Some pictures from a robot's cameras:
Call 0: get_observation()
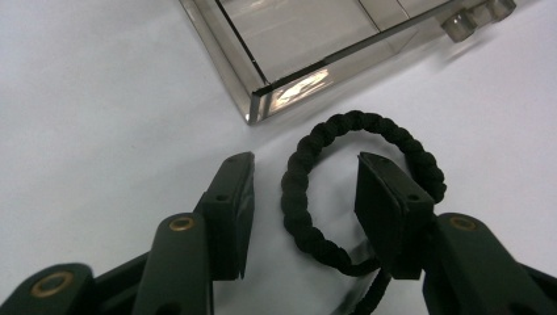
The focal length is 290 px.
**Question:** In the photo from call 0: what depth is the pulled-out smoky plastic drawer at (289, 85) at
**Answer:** approx. 0.097 meters

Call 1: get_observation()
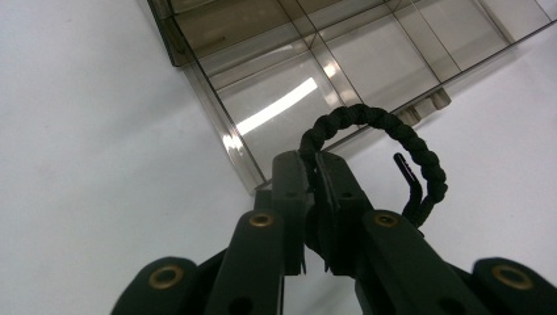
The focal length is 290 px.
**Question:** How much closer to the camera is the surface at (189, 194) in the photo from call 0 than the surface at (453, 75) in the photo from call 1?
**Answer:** 0.093 meters

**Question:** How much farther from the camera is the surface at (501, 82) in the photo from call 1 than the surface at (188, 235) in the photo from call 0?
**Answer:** 0.142 meters

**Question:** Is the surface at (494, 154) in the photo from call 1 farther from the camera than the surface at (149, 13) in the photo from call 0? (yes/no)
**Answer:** yes

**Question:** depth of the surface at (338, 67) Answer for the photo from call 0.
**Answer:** approx. 0.109 meters

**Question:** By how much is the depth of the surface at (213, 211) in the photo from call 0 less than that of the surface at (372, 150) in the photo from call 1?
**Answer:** 0.108 meters

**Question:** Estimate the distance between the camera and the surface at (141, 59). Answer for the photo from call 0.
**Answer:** approx. 0.120 meters

